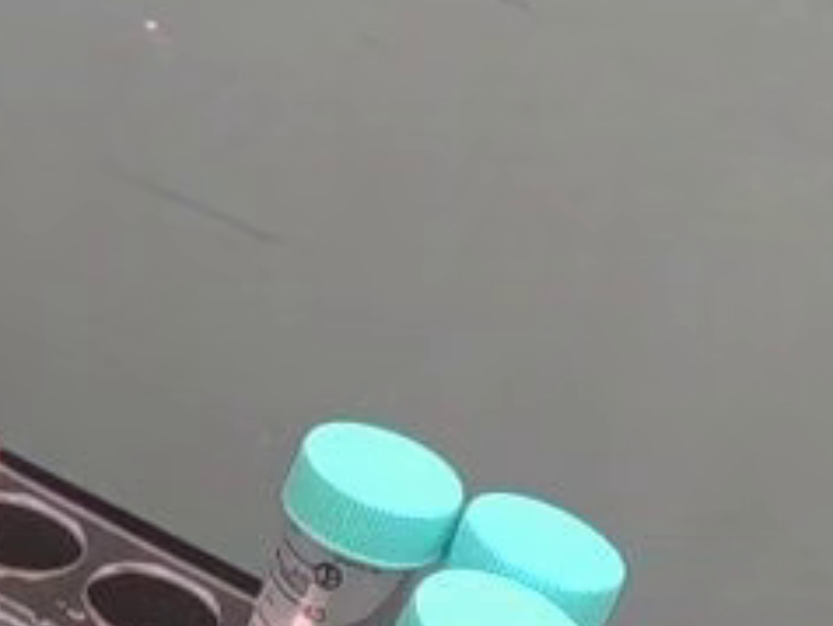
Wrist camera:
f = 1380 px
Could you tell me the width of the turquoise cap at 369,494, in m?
Around 0.032m, I'd say.

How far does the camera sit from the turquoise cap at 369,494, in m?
Roughly 0.258m.

